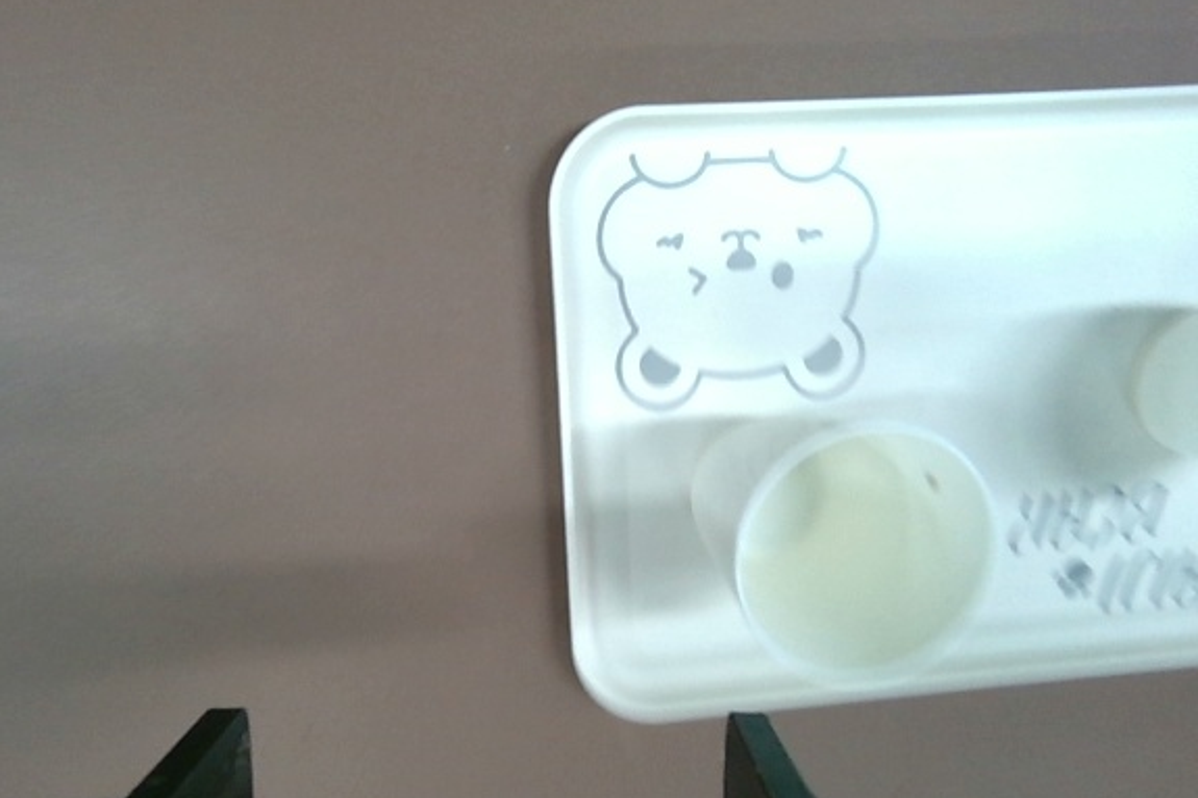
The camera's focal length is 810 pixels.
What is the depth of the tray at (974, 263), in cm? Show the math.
Physical size ≈ 22.2 cm
Opposite edges: (561, 416), (1128, 396)
Size in the image = √((1128 − 561)² + (416 − 396)²) = 567 px
Distance from the camera = focal length × physical size ÷ size in the image = 810 × 22.2 ÷ 567 = 31.7 cm
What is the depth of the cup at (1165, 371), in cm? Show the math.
Physical size ≈ 4.7 cm
Opposite edges: (1165, 323), (1165, 446)
Size in the image = 446 − 323 = 123 px
Distance from the camera = focal length × physical size ÷ size in the image = 810 × 4.7 ÷ 123 = 31.0 cm
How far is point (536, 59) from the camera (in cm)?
27.2
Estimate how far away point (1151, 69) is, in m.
0.291
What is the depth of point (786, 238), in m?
0.288
